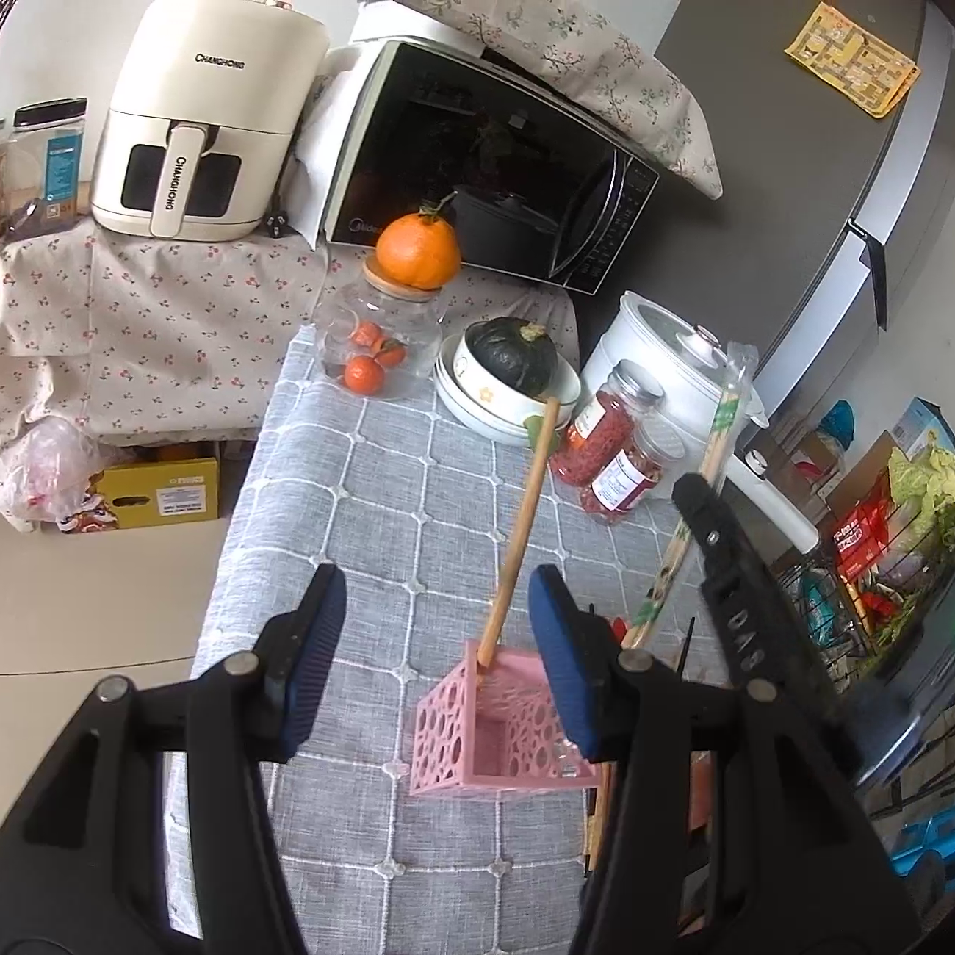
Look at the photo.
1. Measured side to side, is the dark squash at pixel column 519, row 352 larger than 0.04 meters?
yes
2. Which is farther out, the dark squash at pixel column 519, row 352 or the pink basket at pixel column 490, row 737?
The dark squash lies farther out.
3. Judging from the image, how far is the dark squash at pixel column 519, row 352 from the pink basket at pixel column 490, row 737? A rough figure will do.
Just about 36 centimeters.
